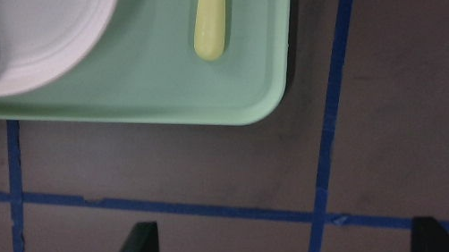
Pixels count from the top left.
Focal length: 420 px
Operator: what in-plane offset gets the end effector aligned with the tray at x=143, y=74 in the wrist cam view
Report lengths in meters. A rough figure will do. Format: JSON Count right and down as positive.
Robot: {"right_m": -0.09, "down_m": -0.05}
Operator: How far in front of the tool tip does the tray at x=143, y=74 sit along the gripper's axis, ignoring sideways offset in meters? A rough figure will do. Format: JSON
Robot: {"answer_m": 0.15}
